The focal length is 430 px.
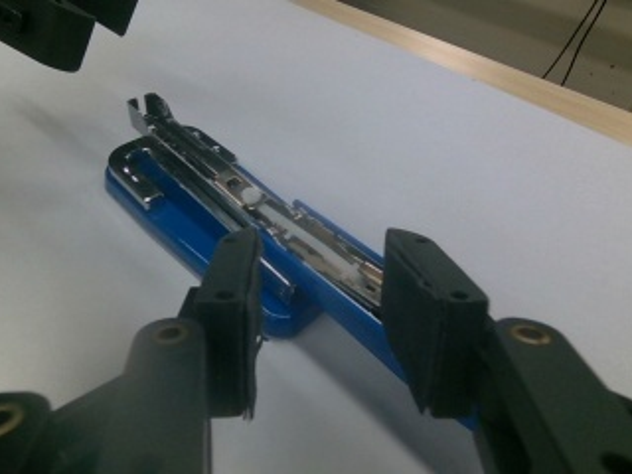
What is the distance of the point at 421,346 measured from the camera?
0.077 m

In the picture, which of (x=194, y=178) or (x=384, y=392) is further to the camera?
(x=194, y=178)

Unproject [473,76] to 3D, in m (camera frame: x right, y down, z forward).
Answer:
(0.141, -0.146, 0.398)

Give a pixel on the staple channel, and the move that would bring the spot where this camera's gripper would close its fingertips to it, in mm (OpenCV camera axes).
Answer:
[281, 222], offset (-13, -12, 48)

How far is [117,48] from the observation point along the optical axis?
323mm

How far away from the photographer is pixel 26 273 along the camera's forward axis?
0.171 m

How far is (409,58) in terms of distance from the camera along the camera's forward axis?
1.152 feet

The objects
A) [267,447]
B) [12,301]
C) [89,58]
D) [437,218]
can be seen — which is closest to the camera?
[267,447]

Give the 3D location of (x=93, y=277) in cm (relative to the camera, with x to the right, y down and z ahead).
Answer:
(-9.3, 1.7, 17.3)

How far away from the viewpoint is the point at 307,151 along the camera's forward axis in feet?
0.815

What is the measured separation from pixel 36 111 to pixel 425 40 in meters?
0.366

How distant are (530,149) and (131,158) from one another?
0.757 feet

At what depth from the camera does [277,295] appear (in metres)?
0.161

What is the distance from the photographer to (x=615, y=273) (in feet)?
0.668

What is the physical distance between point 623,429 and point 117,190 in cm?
20.1

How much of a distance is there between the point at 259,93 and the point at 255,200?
14.8cm

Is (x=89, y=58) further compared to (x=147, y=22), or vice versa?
(x=147, y=22)

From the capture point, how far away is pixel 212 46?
33.8 cm
